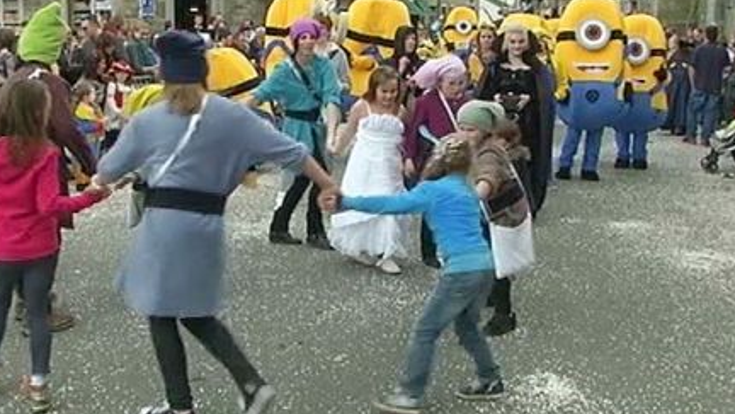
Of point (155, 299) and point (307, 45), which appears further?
point (307, 45)

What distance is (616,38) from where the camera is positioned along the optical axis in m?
10.7

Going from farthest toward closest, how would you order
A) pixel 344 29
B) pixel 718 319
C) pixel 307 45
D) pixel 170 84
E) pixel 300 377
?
1. pixel 344 29
2. pixel 307 45
3. pixel 718 319
4. pixel 300 377
5. pixel 170 84

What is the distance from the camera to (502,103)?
22.9ft

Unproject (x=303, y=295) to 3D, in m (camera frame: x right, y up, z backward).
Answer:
(-0.40, -0.56, -6.15)

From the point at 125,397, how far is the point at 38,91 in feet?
4.72

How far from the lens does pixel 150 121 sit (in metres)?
3.82

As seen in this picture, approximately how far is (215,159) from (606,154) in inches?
406

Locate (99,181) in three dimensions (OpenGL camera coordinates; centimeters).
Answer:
(-108, 10, -394)

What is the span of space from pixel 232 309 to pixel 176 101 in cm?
226

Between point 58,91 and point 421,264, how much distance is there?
2797 mm

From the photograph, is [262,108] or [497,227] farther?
[262,108]

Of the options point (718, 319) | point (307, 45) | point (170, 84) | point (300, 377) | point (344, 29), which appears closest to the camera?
point (170, 84)

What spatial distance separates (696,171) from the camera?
11960 millimetres

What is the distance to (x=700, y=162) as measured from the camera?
12.8 m

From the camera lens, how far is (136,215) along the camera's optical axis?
5620 millimetres

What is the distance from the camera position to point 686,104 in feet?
52.0

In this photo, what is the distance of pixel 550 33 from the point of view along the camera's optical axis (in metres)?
13.0

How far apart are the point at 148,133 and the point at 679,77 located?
45.3 feet

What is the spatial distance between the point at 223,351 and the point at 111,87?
8471 mm

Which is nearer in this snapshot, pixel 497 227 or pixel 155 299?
pixel 155 299

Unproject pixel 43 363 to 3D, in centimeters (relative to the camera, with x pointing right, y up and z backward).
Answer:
(-145, -70, -438)

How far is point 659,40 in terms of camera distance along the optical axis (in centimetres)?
1189
